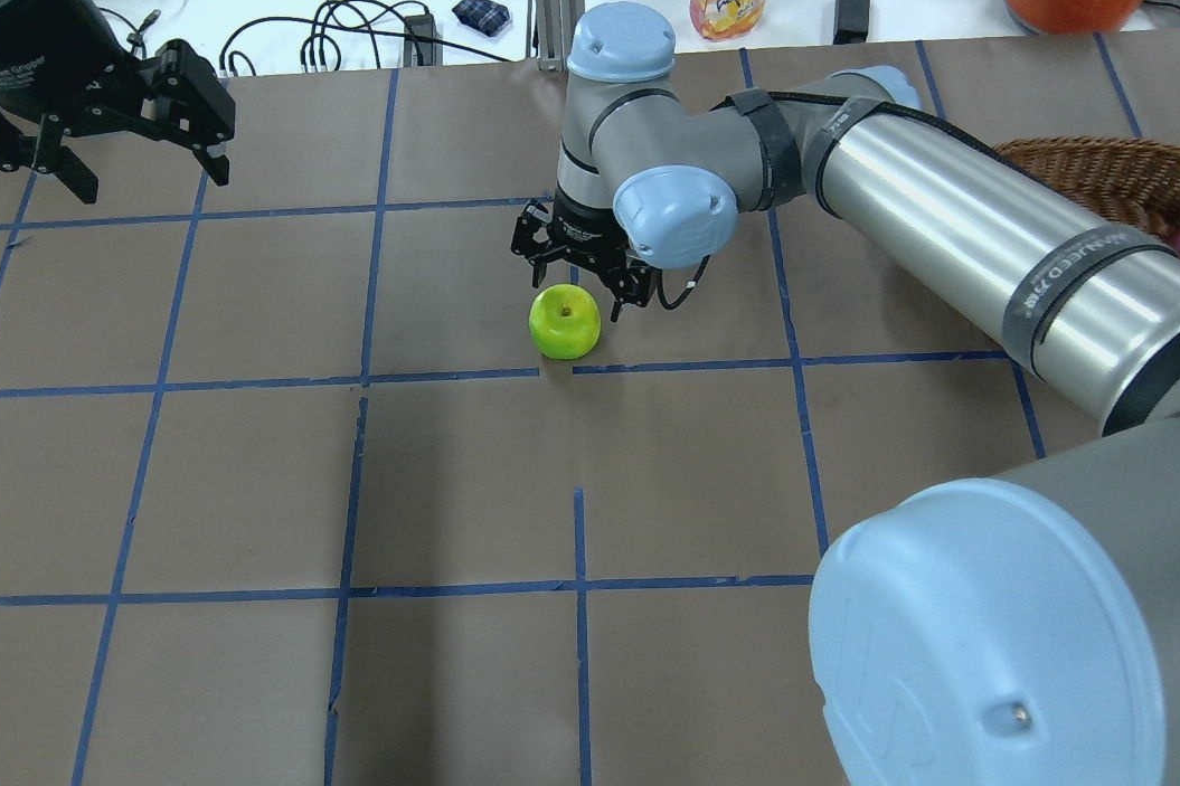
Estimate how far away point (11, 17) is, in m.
0.37
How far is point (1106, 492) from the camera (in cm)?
23.3
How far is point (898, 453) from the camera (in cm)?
82.6
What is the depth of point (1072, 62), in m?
1.03
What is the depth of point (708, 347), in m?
0.89
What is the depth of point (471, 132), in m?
1.04
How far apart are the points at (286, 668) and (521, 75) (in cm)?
79.5
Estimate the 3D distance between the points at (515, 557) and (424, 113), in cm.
61.2
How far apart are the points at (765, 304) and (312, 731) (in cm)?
65.5
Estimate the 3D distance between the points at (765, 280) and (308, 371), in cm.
54.4
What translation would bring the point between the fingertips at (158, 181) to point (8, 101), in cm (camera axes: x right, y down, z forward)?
-1.4, -1.0, -12.6
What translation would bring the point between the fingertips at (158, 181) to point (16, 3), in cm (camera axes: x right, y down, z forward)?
1.8, -4.1, -16.6
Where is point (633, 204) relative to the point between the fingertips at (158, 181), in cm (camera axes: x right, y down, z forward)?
32.5, 1.7, -0.6
